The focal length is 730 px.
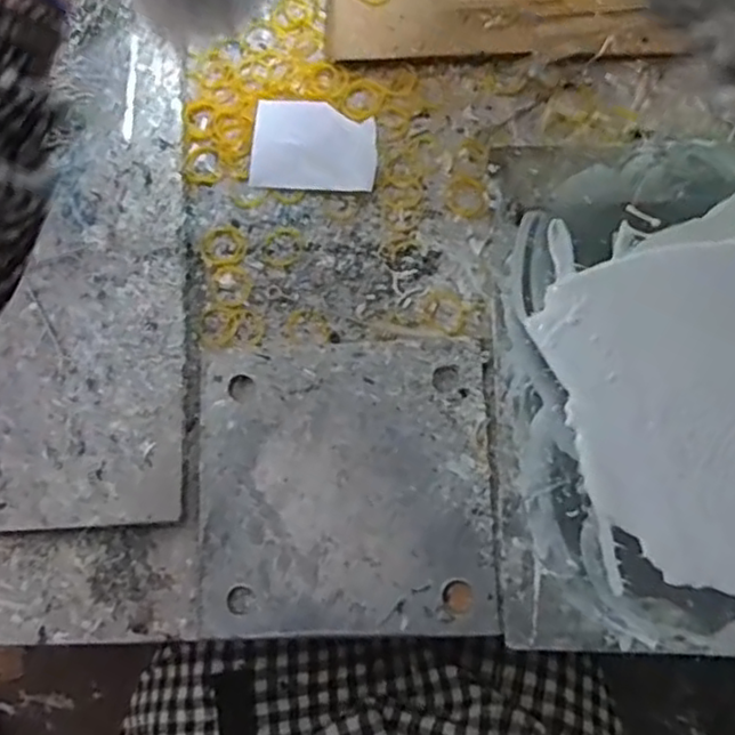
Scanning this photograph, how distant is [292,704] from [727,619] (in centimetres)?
29.9

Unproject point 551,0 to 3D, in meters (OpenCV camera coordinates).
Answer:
(0.135, -0.270, 0.534)

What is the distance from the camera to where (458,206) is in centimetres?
52.8

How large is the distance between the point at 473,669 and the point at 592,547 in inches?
5.93

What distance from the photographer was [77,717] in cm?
109.9

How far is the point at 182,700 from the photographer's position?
1.734 feet

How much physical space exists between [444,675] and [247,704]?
0.472 ft

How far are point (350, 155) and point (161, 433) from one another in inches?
9.44

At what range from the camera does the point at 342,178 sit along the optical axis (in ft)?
1.737

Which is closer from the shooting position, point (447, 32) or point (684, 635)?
point (684, 635)

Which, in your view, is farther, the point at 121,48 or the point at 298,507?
the point at 121,48

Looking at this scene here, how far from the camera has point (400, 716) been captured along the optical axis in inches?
20.49

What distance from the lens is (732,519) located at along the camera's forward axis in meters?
0.474

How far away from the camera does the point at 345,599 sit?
47.2 centimetres

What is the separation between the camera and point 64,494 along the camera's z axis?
0.489 m

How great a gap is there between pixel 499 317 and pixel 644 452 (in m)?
0.129

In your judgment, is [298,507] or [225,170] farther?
[225,170]

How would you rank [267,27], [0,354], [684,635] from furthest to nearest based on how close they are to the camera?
[267,27] → [0,354] → [684,635]

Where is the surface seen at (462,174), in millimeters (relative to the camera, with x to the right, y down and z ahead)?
(69, -141, 532)

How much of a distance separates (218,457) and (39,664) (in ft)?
2.798

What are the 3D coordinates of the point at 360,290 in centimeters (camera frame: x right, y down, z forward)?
(-0.5, -5.5, 52.0)

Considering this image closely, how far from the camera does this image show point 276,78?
55.1 centimetres

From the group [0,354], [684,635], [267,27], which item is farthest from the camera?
[267,27]
